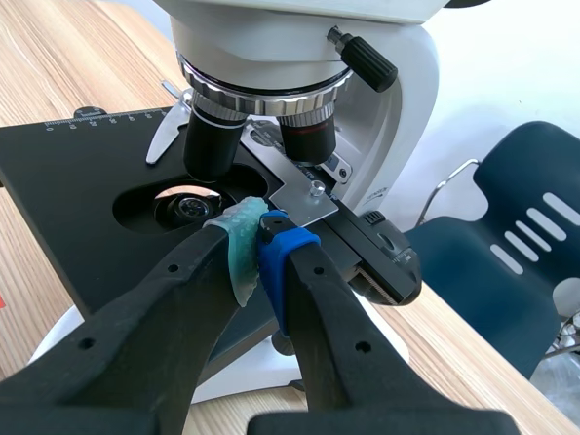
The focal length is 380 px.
Estimate the camera's range to the spot at (548, 228). Report lengths in cm. Just the number.
Answer:
97.2
Camera distance of the nosepiece near (265, 105), in cm? Just the number.
Answer:
12.7
please estimate depth for the spot at (167, 175)
Report lengths in cm. Just the number.
Answer:
18.1
Find the distance between the spot at (201, 249) and the camera. Report lengths in cm. Just the number.
Answer:
10.0
What's the camera's distance to the spot at (446, 225), in cm? Just the number.
Answer:
113.5
Give me the range from the camera to the spot at (261, 100). Report lengths in cm. Just the number.
Answer:
12.6
